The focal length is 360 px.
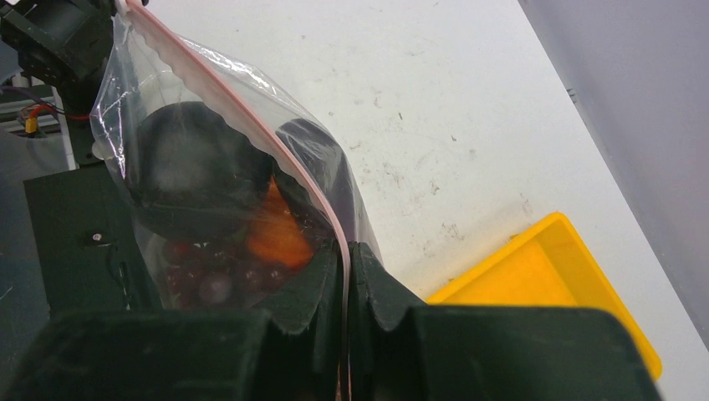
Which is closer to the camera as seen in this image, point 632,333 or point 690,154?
point 632,333

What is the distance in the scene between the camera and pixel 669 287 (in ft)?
1.974

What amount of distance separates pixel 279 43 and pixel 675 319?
77.1 centimetres

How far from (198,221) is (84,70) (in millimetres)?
304

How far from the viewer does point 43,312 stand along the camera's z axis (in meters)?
0.372

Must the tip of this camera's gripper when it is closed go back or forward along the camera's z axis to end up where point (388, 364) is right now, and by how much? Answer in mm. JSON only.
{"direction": "back", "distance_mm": 98}

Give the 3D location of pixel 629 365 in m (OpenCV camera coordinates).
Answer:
(0.023, 0.014, 0.030)

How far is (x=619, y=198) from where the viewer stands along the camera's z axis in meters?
0.633

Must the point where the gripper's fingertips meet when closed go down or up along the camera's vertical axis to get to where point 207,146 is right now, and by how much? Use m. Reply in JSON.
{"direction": "up", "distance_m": 0.042}

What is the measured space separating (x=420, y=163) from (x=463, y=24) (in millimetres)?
305

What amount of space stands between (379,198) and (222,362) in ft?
1.580

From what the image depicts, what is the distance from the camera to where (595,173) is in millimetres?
634

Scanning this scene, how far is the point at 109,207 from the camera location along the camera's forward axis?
16.33 inches

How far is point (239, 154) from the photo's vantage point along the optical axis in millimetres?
158

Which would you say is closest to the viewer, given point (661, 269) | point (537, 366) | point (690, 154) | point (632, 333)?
point (537, 366)

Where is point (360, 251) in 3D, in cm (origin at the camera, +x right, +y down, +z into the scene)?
(0.3, 1.7, 12.1)

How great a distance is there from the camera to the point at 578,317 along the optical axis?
0.109ft

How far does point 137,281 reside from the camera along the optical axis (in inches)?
15.79

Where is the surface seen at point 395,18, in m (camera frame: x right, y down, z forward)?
(0.074, -0.311, 0.619)

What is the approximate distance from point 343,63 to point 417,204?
24.8cm

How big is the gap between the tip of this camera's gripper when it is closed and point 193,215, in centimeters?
7.0

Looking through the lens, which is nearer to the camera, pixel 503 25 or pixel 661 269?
pixel 661 269

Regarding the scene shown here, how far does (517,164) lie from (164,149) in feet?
1.838

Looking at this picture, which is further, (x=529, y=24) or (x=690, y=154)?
(x=529, y=24)

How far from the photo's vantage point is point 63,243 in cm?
39.2

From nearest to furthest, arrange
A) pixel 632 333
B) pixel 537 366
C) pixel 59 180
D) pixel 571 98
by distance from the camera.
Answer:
pixel 537 366 < pixel 59 180 < pixel 632 333 < pixel 571 98

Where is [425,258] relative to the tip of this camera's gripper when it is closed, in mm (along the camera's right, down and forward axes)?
(105, 63, 352)
